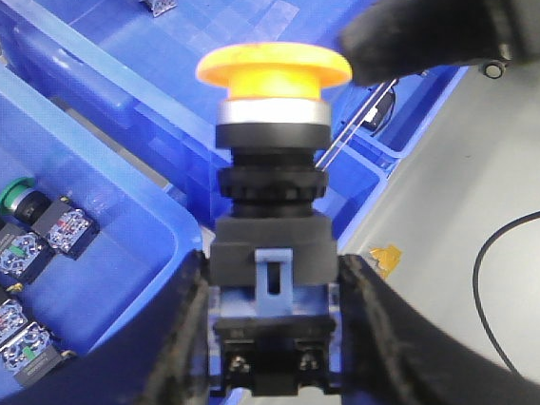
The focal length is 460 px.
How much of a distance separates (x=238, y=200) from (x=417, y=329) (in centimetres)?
5.0

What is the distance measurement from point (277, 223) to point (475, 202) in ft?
4.57

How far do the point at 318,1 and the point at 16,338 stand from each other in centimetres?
48.4

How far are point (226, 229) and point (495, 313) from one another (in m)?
1.29

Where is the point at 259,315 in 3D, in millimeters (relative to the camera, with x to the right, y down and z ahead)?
(-3, 26, 111)

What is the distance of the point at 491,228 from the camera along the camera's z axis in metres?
1.33

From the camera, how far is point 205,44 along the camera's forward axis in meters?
0.53

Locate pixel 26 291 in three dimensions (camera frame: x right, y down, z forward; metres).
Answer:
(-0.200, 0.072, 0.389)

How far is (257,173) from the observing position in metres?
0.11

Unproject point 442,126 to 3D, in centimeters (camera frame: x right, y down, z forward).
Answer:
(55.1, -24.2, 148.3)

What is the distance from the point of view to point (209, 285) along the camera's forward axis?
112 mm

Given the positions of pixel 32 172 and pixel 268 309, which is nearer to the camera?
pixel 268 309

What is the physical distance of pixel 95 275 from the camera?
1.320 feet

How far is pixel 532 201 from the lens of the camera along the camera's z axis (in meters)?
1.37

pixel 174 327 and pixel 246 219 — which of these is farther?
pixel 246 219

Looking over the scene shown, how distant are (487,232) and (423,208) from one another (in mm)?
182

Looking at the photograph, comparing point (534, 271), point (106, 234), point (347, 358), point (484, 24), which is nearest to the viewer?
point (347, 358)

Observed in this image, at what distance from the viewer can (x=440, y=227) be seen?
132.6 centimetres

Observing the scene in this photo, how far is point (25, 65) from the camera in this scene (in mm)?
387

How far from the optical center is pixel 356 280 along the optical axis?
106 mm

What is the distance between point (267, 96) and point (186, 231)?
0.17 m

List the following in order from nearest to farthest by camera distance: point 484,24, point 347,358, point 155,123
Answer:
point 347,358, point 484,24, point 155,123
